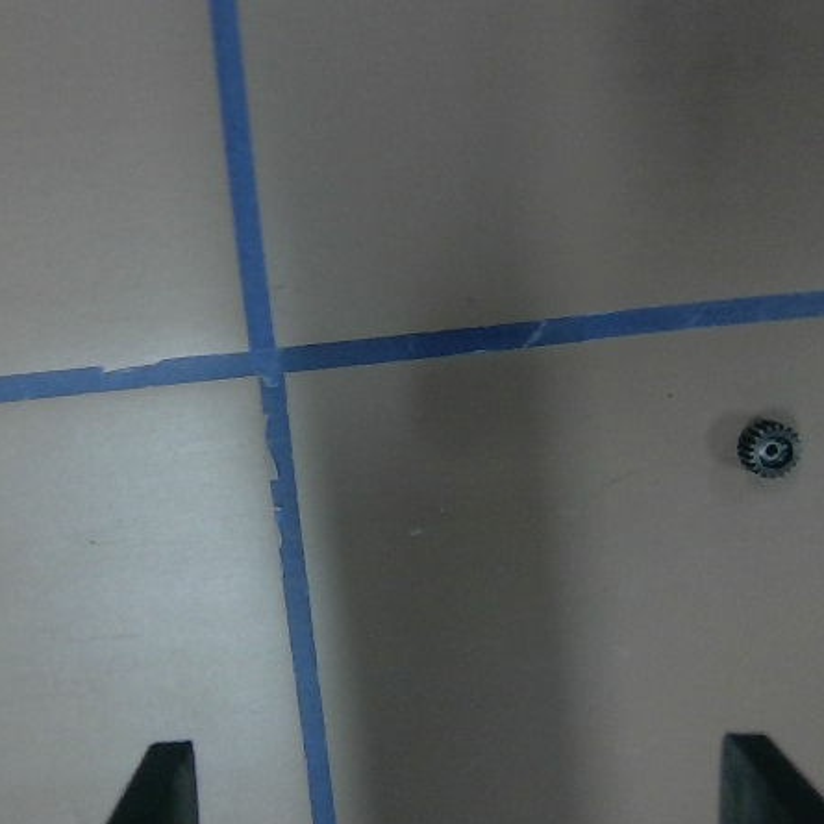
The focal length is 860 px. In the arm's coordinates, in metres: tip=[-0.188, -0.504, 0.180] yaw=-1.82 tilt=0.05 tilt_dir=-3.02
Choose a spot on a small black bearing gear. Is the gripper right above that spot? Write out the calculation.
Small black bearing gear: pixel (771, 445)
Spot straight below the gripper: (412, 518)
Gap right in the image ≈ 0.140 m
Gap up in the image ≈ 0.026 m
Image right, in the arm's axes = (cos(yaw), sin(yaw)) = (cos(-1.82), sin(-1.82)) = (-0.247, -0.969)
Image up, in the arm's axes = (-sin(yaw), cos(yaw)) = (0.969, -0.247)
Move = gap right × image right + gap up × image up = 0.140 × (-0.247, -0.969) + 0.026 × (0.969, -0.247) = (-0.009, -0.142) m
Goal = tip + move = (-0.188, -0.504) + (-0.009, -0.142) = (-0.197, -0.646) m
Length of the move = √((-0.009)² + (-0.142)²) = 0.142 m
Lined up (within 0.02 m)? 0.142 ≥ 0.02, so no
